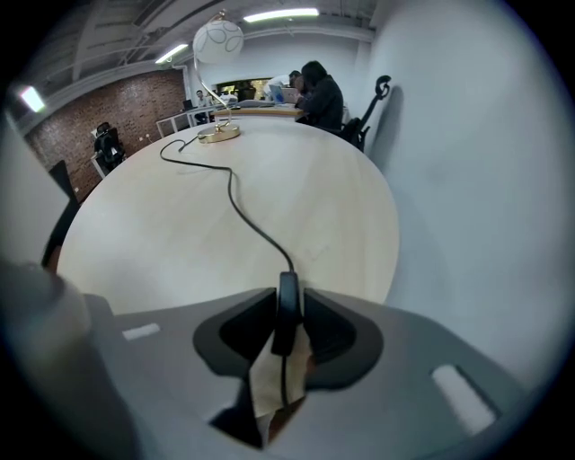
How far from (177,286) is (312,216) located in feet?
0.58

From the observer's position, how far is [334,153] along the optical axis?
12.96 inches

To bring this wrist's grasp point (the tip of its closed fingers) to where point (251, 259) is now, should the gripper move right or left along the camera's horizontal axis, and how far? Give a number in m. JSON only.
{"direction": "left", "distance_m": 0.033}

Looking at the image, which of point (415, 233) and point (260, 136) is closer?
point (260, 136)

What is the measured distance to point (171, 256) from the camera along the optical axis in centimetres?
12.7

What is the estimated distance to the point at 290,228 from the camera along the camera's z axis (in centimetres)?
16.2

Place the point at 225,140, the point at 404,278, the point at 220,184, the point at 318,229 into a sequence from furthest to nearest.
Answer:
the point at 404,278 > the point at 225,140 > the point at 220,184 > the point at 318,229

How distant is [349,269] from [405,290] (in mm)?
527

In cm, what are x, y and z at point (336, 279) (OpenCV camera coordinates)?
(4.7, 5.6, 12.5)

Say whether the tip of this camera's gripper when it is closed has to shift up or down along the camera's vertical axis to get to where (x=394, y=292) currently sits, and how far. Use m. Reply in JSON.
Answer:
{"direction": "down", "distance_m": 0.245}

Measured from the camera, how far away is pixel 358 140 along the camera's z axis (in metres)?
1.02

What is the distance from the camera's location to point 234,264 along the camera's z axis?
0.13 meters

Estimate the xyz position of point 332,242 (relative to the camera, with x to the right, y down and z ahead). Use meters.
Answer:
(0.051, 0.021, 0.153)

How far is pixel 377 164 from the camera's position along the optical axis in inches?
38.66

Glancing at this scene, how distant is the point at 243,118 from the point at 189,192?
1.08 meters

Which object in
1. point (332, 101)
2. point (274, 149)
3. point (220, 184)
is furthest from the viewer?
point (332, 101)

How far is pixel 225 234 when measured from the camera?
0.15 m

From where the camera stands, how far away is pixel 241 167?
250mm

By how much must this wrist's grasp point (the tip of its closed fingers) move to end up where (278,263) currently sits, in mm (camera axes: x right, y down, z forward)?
(-5, -13, 26)

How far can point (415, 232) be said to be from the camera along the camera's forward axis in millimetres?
445

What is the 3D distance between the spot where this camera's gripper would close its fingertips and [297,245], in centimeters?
5.2

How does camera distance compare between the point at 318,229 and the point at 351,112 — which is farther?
the point at 351,112

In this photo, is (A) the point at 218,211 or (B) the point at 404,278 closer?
(A) the point at 218,211

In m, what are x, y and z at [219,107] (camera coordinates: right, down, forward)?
(-1.206, -2.018, 1.741)

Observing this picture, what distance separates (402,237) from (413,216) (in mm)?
115

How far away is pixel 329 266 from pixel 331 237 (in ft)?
0.12

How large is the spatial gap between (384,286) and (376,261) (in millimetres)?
29
